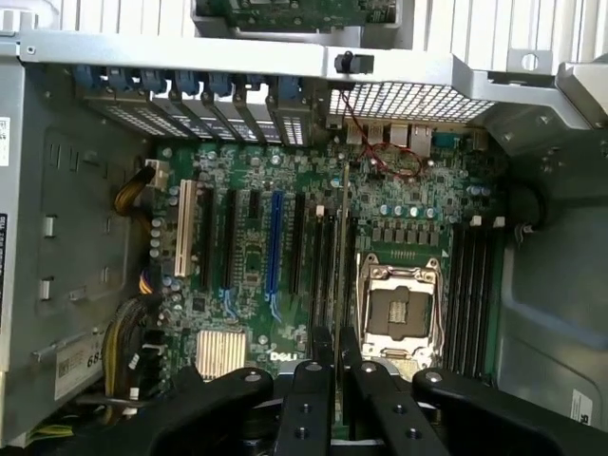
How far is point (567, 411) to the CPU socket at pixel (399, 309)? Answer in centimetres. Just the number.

13.7

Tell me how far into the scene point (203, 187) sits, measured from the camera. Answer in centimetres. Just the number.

33.4

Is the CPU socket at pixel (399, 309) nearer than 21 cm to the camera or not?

nope

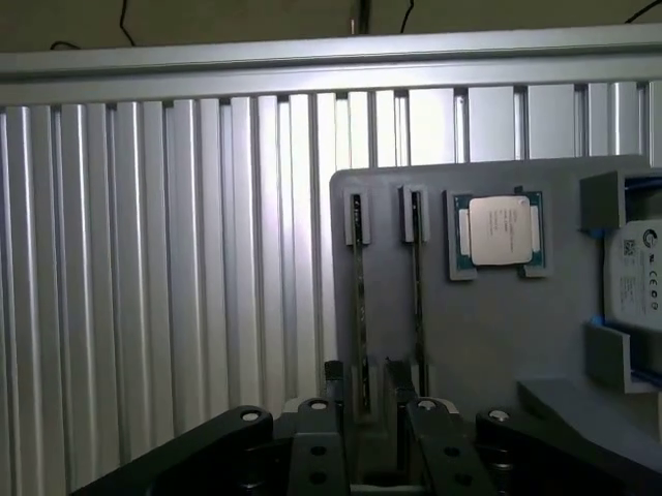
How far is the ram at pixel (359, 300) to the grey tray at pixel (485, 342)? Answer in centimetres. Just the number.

8.8

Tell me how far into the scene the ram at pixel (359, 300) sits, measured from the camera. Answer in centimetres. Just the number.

25.5

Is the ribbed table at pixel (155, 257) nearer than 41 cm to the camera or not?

yep

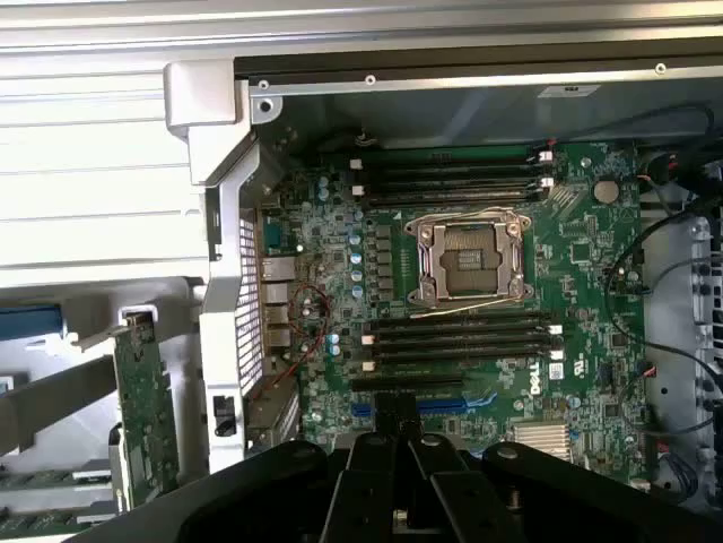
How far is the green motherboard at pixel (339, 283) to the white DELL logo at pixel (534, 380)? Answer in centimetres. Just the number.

17.8

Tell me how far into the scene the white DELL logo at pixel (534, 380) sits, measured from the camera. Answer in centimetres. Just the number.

36.2

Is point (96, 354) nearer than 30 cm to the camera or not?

nope

